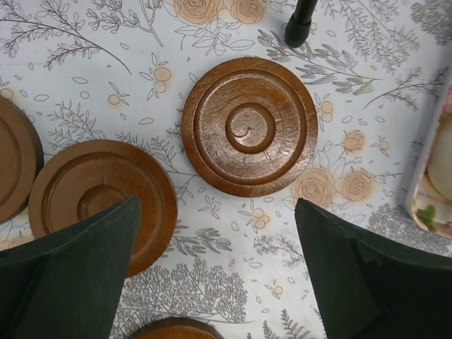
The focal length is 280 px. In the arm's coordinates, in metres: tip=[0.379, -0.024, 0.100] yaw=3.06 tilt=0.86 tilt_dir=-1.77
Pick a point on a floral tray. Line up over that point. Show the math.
Floral tray: pixel (431, 210)
Going straight down, the gripper lands at: (205, 191)
Offset right in the picture: about 0.206 m
Offset up in the picture: about -0.018 m
Picture right, in the arm's axes = (cos(yaw), sin(yaw)) = (cos(3.06), sin(3.06)) = (-0.997, 0.082)
Picture up, in the arm's axes = (-sin(yaw), cos(yaw)) = (-0.082, -0.997)
Move = offset right * picture right + offset up * picture up = 0.206 * (-0.997, 0.082) + (-0.018) * (-0.082, -0.997) = (-0.204, 0.035) m
Goal = tip + move = (0.379, -0.024) + (-0.204, 0.035) = (0.175, 0.011) m
Length of the move = sqrt((-0.204)^2 + 0.035^2) = 0.207 m
Lined up before the move (within 0.02 m)? 0.207 >= 0.02, so no
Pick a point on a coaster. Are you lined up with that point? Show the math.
Coaster: pixel (250, 116)
Going straight down, the gripper lands at: (205, 191)
Offset right in the picture: about 0.035 m
Offset up in the picture: about 0.061 m
Picture right, in the arm's axes = (cos(yaw), sin(yaw)) = (cos(3.06), sin(3.06)) = (-0.997, 0.082)
Picture up, in the arm's axes = (-sin(yaw), cos(yaw)) = (-0.082, -0.997)
Move = offset right * picture right + offset up * picture up = 0.035 * (-0.997, 0.082) + 0.061 * (-0.082, -0.997) = (-0.040, -0.058) m
Goal = tip + move = (0.379, -0.024) + (-0.040, -0.058) = (0.339, -0.082) m
Length of the move = sqrt((-0.040)^2 + (-0.058)^2) = 0.070 m
Lined up (within 0.02 m)? 0.070 >= 0.02, so no
